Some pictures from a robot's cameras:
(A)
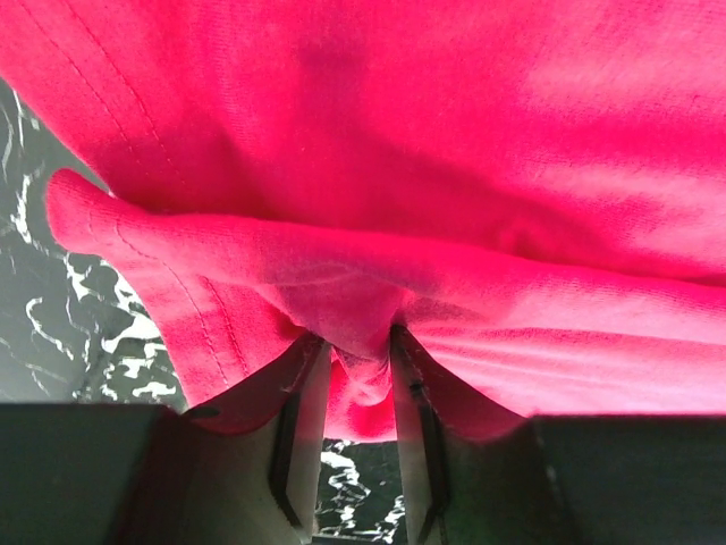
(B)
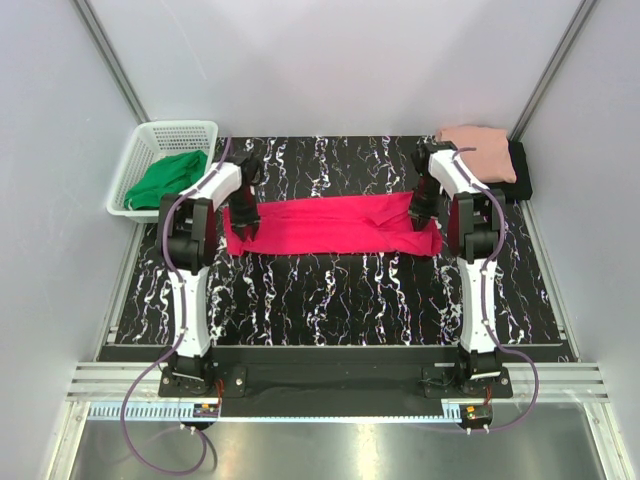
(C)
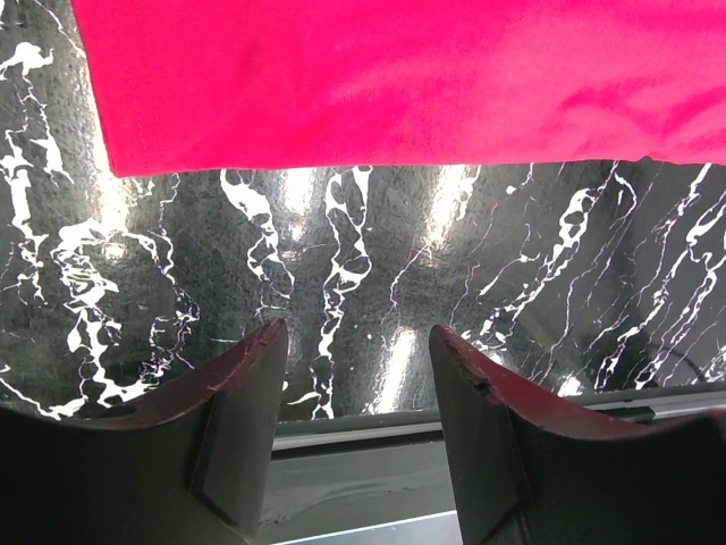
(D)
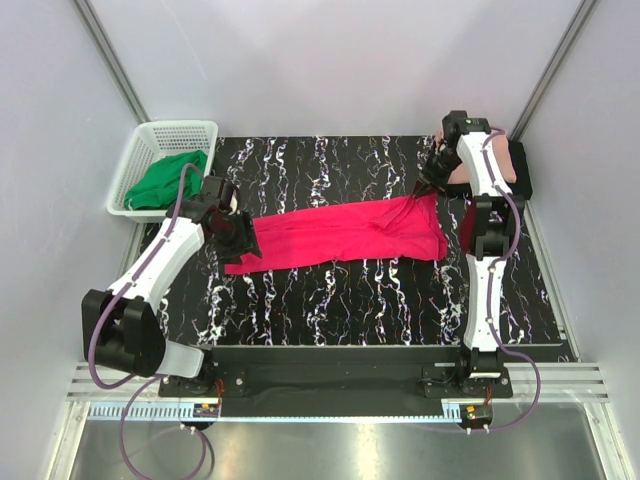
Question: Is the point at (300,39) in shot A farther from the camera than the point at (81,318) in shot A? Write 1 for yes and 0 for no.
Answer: 0

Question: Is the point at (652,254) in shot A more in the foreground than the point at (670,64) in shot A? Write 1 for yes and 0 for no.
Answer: 0

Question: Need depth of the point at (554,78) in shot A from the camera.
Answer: I'd say 0.085 m.

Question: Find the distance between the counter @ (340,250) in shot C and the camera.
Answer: About 0.263 m.

